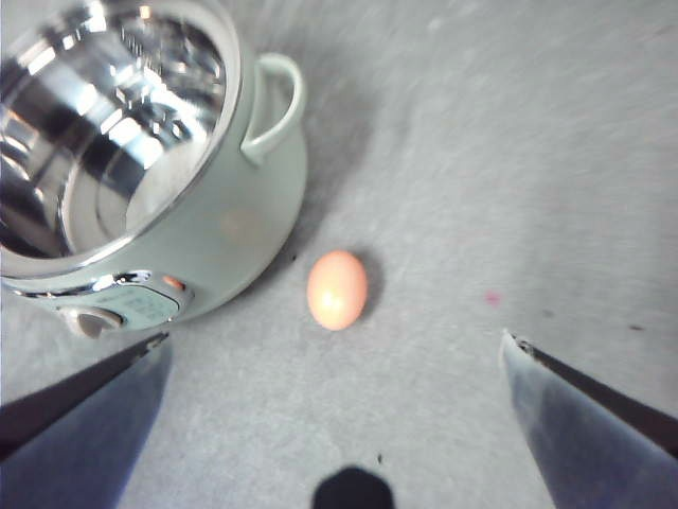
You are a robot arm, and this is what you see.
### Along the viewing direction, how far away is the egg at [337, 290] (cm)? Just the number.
33.2

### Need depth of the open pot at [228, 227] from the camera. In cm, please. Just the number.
31.2

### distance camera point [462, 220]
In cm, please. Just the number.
36.3

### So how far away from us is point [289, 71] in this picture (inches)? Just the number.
12.1

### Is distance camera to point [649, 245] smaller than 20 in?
Yes.

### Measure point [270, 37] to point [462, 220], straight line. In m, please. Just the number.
0.289

